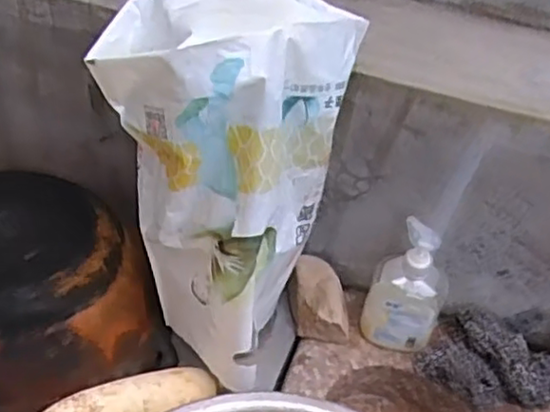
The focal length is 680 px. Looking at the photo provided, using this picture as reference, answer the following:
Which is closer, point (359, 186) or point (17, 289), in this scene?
point (17, 289)

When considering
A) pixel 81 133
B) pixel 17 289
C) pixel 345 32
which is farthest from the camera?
pixel 81 133

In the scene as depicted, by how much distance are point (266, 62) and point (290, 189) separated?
0.14 metres

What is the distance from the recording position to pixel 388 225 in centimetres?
77.0

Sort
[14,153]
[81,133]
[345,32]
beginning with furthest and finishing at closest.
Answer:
[14,153]
[81,133]
[345,32]

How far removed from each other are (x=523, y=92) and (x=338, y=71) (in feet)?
0.65

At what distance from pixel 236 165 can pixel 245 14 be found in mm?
118

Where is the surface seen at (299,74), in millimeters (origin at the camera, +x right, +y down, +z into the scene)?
(19, -102, 539)

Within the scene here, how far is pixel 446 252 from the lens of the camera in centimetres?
77.0

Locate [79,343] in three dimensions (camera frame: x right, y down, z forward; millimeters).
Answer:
(-199, 139, 679)

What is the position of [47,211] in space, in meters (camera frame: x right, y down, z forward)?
(-0.249, 0.006, 0.732)

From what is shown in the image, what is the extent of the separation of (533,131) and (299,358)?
35.4cm

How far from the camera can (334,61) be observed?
1.830 feet

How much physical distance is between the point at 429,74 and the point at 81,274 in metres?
0.40

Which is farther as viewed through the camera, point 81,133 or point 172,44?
point 81,133

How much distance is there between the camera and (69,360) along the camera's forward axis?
67.2 cm

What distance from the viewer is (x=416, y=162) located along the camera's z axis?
706mm

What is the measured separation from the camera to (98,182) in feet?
2.82

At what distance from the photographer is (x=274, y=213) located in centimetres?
59.2

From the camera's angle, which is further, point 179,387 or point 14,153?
point 14,153

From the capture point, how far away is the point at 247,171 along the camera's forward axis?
0.55 metres

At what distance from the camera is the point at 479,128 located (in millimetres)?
656

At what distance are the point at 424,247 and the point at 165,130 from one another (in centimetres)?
32.4
